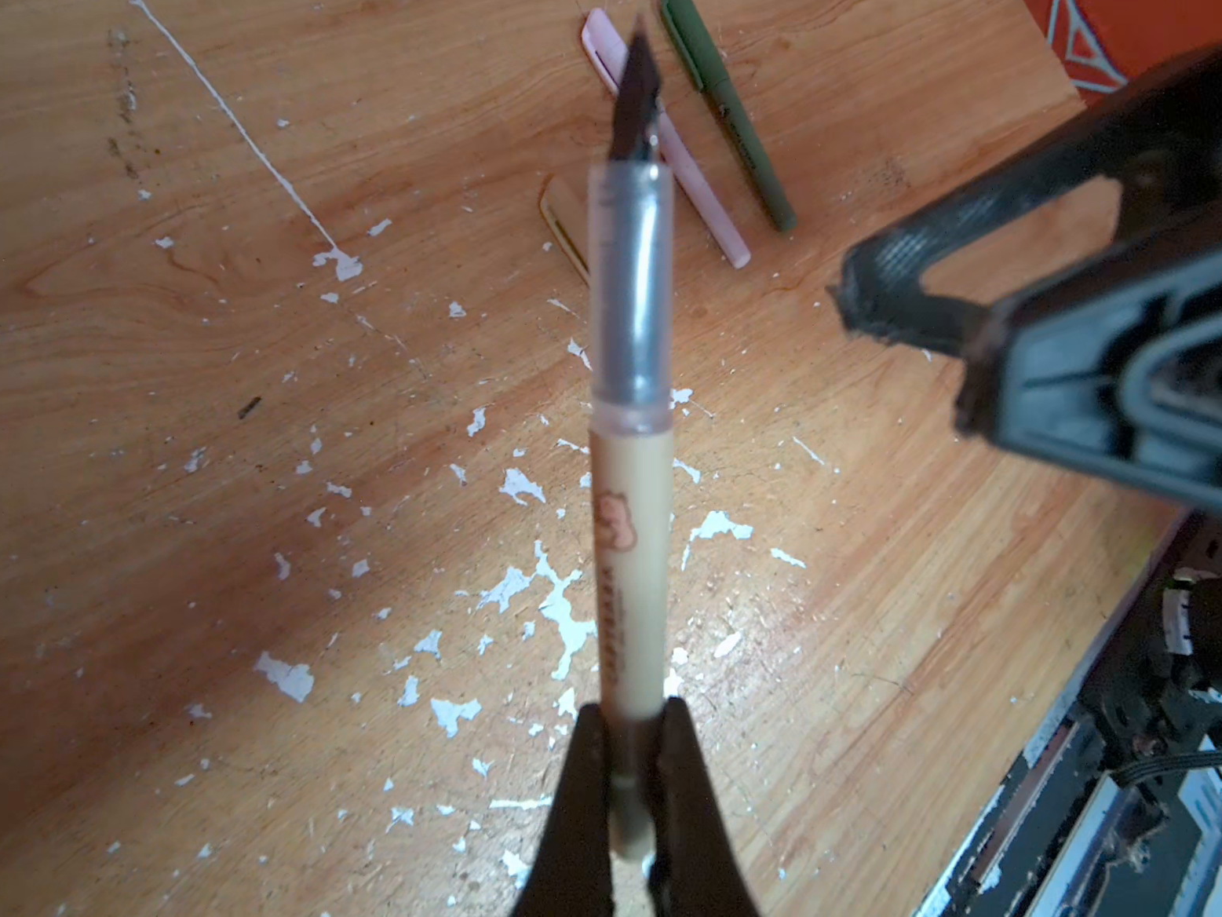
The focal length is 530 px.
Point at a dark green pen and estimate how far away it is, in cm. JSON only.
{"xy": [681, 16], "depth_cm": 28.1}
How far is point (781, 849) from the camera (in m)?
0.22
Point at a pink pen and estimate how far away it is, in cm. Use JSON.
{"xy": [603, 42], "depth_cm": 26.0}
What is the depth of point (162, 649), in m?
0.17
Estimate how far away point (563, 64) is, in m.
0.26
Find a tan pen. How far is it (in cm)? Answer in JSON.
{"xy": [629, 182], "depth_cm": 6.0}
